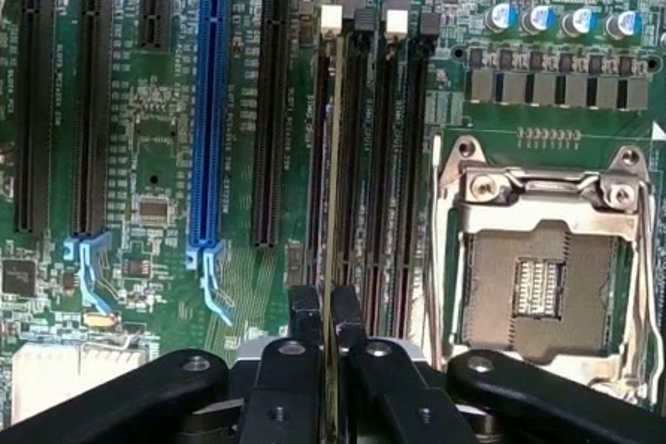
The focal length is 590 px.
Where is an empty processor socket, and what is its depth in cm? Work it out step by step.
Position in the image: (545, 280)
Edges: (435, 239), (653, 276)
Apparent size = √((653 - 435)² + (276 - 239)²) = 221 px
Physical size ≈ 7.4 cm
Depth = focal length × physical size / apparent size = 590 × 7.4 / 221 = 19.8 cm
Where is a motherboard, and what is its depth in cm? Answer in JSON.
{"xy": [142, 175], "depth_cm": 20.6}
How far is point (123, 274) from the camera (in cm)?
20.8
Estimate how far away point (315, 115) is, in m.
0.201
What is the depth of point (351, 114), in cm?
19.9
